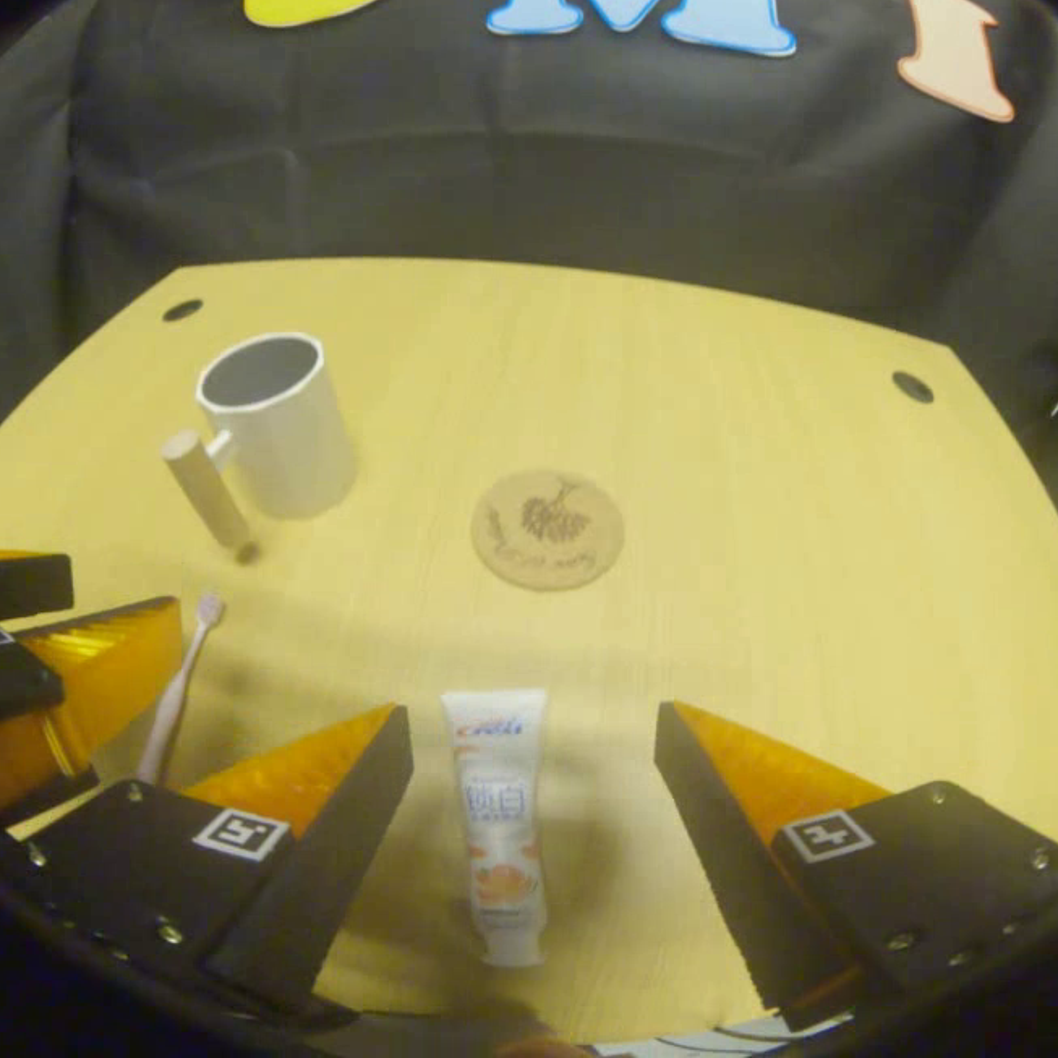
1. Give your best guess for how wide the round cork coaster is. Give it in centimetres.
9.5 cm
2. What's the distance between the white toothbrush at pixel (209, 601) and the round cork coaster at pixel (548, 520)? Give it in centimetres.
22.1 cm
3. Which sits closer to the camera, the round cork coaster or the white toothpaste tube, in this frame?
The white toothpaste tube
